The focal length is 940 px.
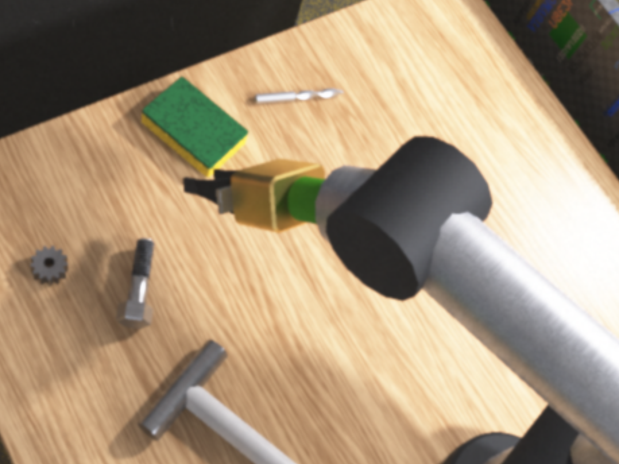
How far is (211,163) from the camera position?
1.03 m

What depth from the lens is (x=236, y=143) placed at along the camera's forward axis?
104.4 centimetres

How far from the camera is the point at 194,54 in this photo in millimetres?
1639

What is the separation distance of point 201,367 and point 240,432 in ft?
0.24

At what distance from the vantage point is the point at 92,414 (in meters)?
0.91

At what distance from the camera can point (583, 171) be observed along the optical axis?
115.5cm

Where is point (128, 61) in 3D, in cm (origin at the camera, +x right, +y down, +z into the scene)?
(-30.0, -28.3, 154.0)

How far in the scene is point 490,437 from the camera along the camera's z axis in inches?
37.54

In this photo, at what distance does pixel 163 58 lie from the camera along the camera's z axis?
1593 millimetres

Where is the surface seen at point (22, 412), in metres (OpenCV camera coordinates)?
(-0.279, 0.175, 0.900)

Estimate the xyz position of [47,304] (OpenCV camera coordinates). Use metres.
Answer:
(-0.268, 0.074, 0.949)

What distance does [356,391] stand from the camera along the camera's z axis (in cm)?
98.1

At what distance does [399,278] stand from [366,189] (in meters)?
0.07

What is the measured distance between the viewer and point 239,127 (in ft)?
3.45
